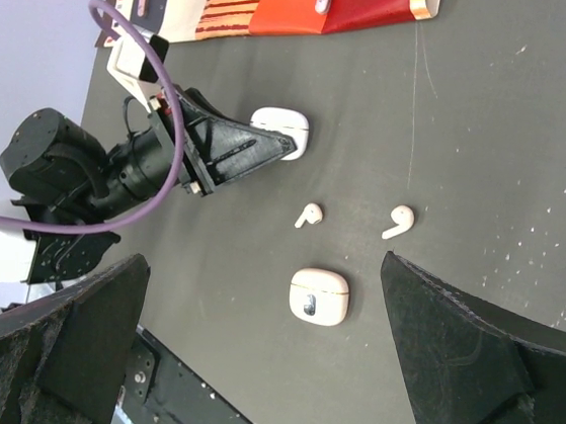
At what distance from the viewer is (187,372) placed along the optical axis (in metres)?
0.45

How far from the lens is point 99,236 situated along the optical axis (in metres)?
0.37

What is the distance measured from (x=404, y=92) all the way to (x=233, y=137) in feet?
0.48

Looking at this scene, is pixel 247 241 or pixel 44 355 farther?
pixel 247 241

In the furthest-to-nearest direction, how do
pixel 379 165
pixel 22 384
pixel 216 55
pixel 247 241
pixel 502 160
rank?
pixel 216 55 > pixel 247 241 > pixel 379 165 > pixel 502 160 > pixel 22 384

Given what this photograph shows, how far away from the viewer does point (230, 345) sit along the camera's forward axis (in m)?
0.42

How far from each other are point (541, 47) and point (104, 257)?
22.46 inches

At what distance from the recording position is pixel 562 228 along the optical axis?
0.25m

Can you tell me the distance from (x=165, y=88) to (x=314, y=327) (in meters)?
0.24

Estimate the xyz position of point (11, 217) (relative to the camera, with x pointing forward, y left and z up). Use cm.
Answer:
(33.3, 23.3, -0.4)

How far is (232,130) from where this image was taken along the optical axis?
341 mm

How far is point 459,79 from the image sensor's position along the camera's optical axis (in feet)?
0.97

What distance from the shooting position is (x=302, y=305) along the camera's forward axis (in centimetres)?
33.8

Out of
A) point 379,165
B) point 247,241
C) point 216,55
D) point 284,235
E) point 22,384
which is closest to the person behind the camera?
point 22,384

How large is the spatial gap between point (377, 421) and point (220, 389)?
0.18m

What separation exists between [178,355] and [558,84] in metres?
0.45

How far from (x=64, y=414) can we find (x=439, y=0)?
35.0cm

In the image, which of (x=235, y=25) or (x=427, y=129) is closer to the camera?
(x=427, y=129)

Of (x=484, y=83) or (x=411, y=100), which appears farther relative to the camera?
(x=411, y=100)

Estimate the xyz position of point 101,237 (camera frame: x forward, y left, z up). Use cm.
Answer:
(37.4, 17.3, -2.4)

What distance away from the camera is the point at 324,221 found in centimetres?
35.8

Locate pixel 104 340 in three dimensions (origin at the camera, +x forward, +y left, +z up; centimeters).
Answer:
(11.0, 5.0, -3.6)

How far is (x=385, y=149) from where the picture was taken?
32.8cm
